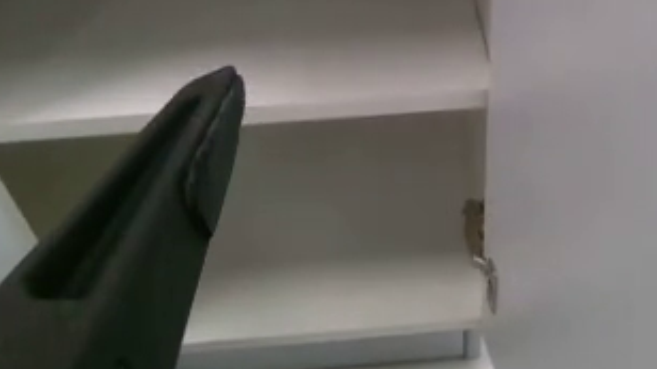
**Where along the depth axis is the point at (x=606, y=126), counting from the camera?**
29.1 cm

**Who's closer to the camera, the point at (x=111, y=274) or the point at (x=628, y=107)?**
the point at (x=111, y=274)

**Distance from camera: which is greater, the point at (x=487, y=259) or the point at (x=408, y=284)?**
the point at (x=408, y=284)

